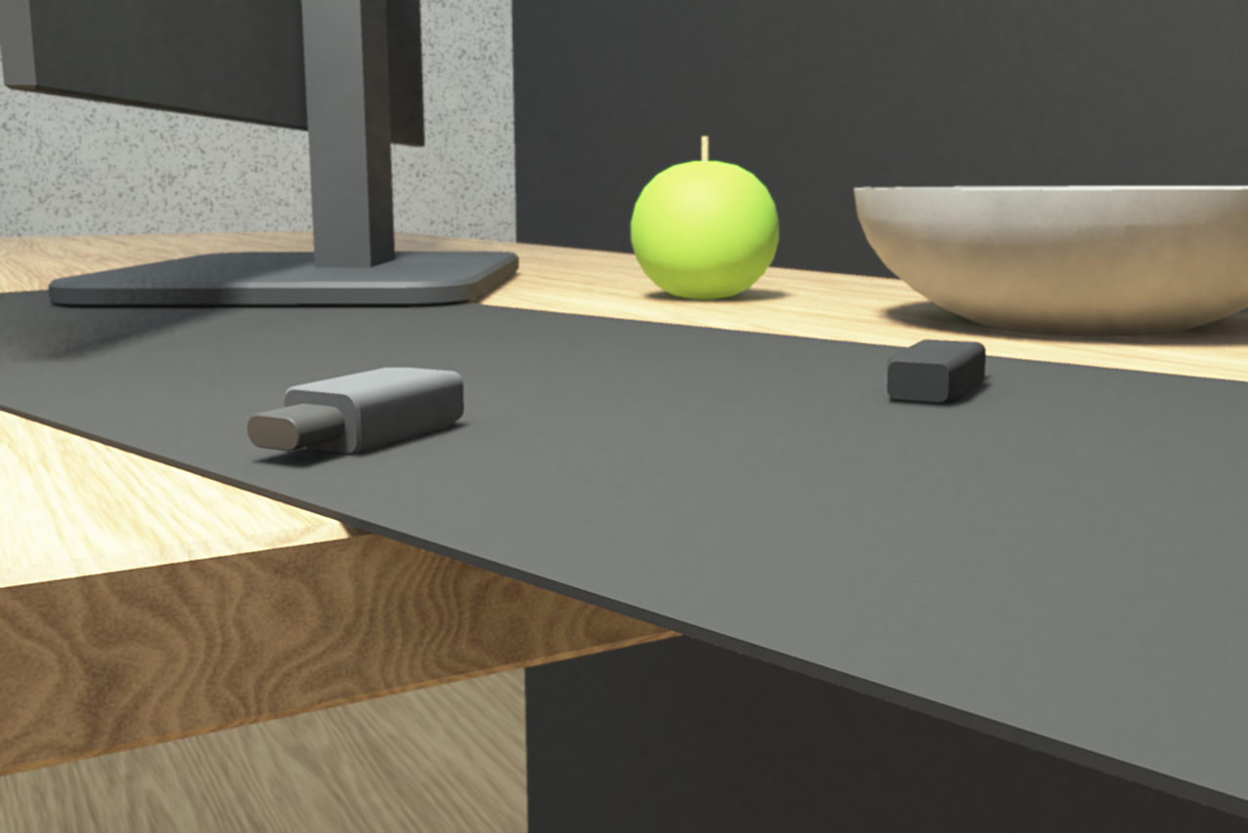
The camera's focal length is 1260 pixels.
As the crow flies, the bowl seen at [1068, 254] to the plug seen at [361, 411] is 23.1 centimetres.
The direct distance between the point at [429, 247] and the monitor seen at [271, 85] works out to 45.9 centimetres.
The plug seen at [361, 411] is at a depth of 22.1 centimetres.
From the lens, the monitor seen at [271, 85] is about 50.3 centimetres away.
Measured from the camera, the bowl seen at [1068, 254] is 36.5 centimetres away.
